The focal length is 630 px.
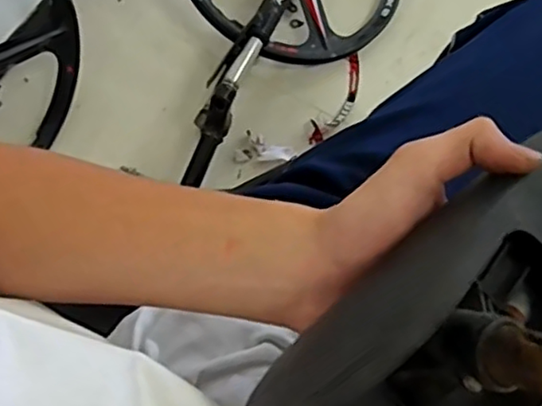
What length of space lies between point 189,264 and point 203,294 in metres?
0.02

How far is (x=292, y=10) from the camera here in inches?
43.11

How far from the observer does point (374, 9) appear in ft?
3.60

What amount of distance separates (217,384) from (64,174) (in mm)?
133

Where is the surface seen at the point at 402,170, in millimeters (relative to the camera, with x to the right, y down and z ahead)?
(57, -14, 271)

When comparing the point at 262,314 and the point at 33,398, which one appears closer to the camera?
the point at 33,398

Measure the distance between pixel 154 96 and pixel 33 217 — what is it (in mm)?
789

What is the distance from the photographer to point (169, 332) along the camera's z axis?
1.214ft

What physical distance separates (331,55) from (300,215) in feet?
2.58

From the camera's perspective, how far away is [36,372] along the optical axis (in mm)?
273

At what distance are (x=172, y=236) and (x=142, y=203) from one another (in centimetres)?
2.2

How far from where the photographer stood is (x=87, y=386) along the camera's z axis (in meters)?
0.27

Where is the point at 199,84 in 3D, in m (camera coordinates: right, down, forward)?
(-0.122, -0.205, 1.074)

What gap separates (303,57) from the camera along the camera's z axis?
1021 mm

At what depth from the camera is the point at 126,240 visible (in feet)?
0.99

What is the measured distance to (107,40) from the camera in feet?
3.62

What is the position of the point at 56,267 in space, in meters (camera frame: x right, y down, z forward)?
(-0.101, 0.029, 0.311)

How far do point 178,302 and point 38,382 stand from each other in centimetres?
7.2

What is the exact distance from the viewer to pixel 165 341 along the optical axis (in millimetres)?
367
